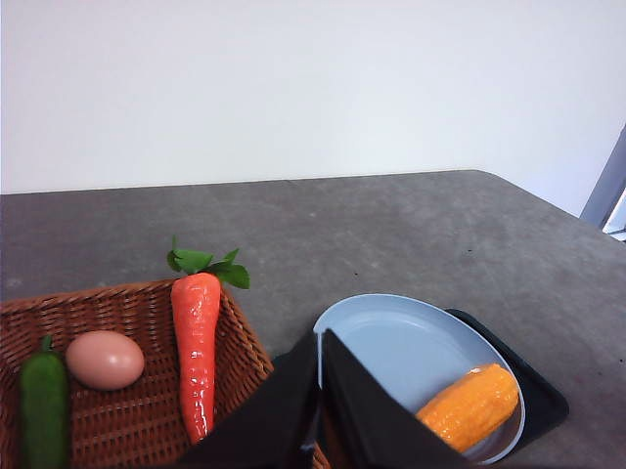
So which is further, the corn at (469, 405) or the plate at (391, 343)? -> plate
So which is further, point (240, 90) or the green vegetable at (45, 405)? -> point (240, 90)
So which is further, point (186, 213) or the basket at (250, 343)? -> point (186, 213)
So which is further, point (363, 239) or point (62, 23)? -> point (363, 239)
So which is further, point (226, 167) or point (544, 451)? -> point (226, 167)
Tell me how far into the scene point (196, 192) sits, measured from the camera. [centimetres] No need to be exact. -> 70
